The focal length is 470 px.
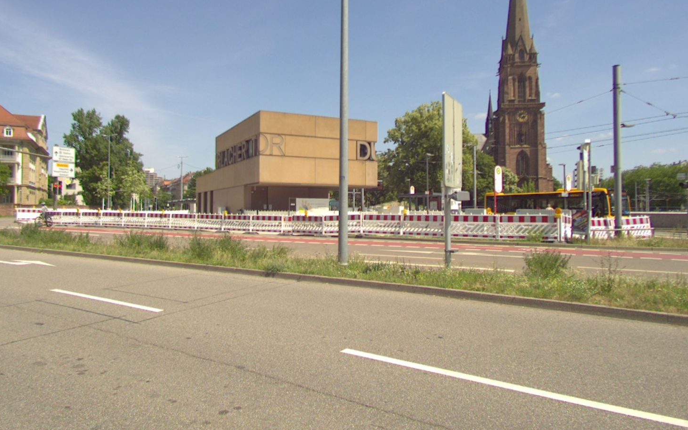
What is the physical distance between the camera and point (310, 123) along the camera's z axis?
3228 cm

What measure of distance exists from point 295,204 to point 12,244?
71.9ft

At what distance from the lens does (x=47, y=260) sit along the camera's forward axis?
12350mm

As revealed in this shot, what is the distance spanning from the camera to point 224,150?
3858cm

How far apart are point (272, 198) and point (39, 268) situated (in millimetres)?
24108

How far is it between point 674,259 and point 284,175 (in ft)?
72.7

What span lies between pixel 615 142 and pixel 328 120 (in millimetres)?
17905

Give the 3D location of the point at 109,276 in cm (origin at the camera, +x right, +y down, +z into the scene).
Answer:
(-496, 126, 964)

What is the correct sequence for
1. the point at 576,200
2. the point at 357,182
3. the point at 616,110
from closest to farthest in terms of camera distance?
the point at 616,110
the point at 357,182
the point at 576,200

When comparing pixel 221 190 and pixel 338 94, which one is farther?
pixel 221 190

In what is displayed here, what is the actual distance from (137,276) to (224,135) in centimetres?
3042

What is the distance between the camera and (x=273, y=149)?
3101 cm

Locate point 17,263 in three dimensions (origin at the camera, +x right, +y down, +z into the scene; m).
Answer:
(-8.52, 1.25, 11.69)

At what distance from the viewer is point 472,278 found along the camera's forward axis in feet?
27.1

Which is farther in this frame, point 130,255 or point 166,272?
point 130,255

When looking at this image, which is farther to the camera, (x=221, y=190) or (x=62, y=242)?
(x=221, y=190)

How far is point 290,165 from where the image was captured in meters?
31.6

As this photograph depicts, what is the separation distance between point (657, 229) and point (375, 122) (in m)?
18.8

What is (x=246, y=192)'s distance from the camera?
3374 centimetres

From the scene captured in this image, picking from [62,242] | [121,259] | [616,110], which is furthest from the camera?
[616,110]

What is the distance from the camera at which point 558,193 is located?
1539 inches

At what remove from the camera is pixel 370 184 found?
34641 millimetres

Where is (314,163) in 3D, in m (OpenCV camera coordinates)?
(-2.10, -3.50, 32.46)
